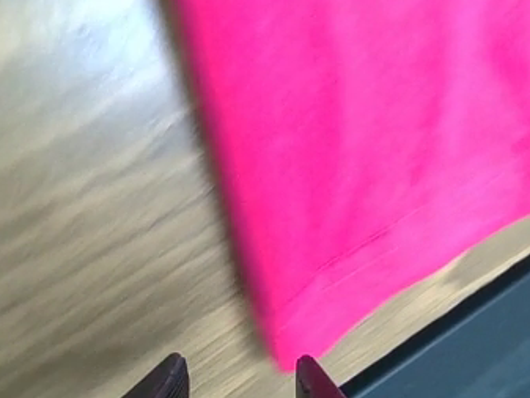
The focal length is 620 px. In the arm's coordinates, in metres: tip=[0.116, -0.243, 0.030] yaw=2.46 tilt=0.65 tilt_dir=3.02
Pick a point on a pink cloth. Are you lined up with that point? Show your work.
Pink cloth: pixel (414, 70)
Spot straight below the gripper: (195, 324)
Error right in the image: about 0.065 m
Error up in the image: about 0.059 m
Image right, in the arm's axes = (cos(yaw), sin(yaw)) = (cos(2.46), sin(2.46)) = (-0.777, 0.630)
Image up, in the arm's axes = (-sin(yaw), cos(yaw)) = (-0.630, -0.777)
Move = error right * image right + error up * image up = 0.065 * (-0.777, 0.630) + 0.059 * (-0.630, -0.777) = (-0.088, -0.005) m
New position = tip + move = (0.116, -0.243) + (-0.088, -0.005) = (0.028, -0.248) m
Length of the move = sqrt((-0.088)^2 + (-0.005)^2) = 0.088 m
Lined up (within 0.02 m)? 0.088 >= 0.02, so no
